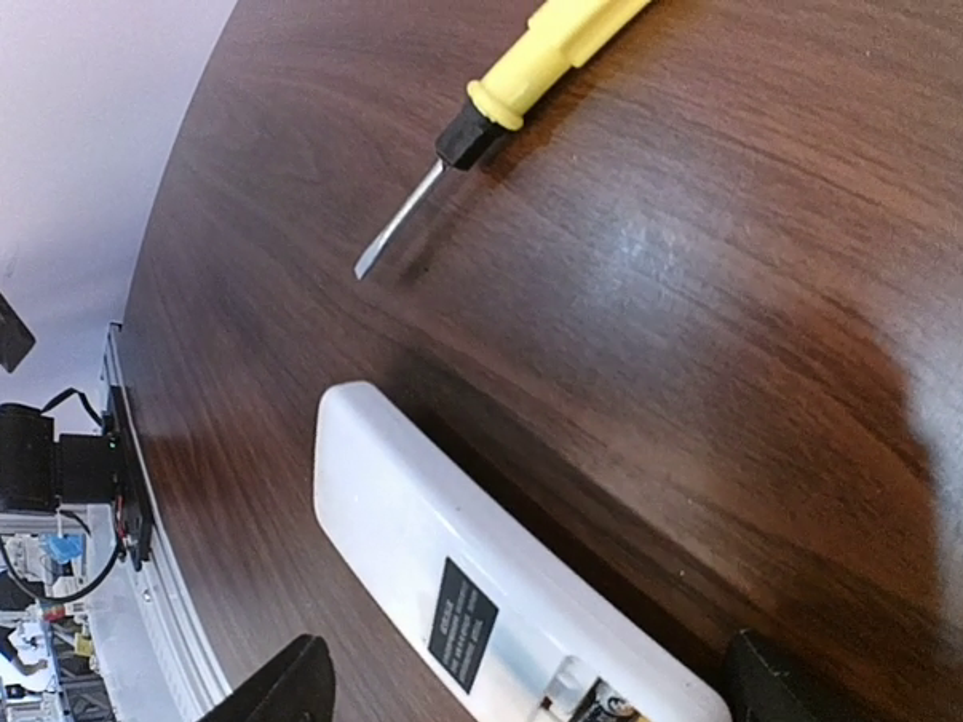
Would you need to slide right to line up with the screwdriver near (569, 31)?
Yes.
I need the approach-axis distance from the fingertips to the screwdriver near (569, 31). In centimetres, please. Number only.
8.2
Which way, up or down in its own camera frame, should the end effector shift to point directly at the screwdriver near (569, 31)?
up
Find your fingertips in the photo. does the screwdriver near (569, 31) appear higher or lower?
Higher.
